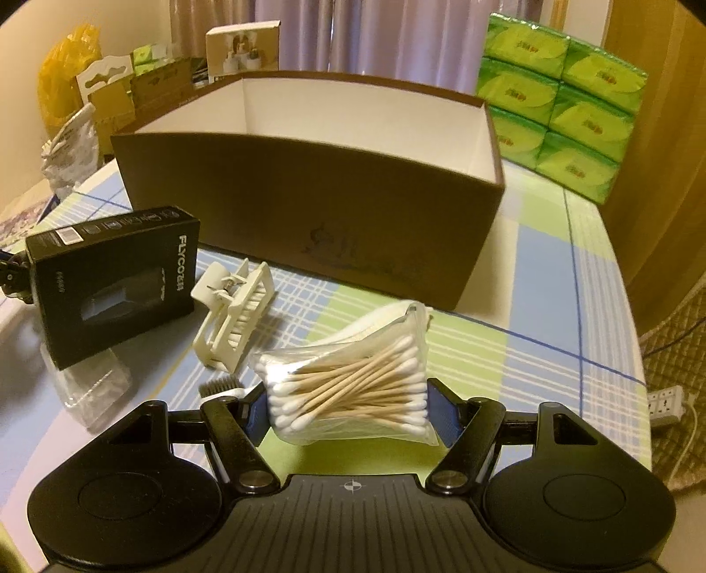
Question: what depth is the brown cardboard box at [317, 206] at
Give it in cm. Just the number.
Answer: 22.3

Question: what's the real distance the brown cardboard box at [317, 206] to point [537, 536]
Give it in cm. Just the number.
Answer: 22.1

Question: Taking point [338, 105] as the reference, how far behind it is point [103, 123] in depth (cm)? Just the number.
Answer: 45.2

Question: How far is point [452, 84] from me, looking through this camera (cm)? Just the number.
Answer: 110.5

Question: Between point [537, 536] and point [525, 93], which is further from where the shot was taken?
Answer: point [525, 93]

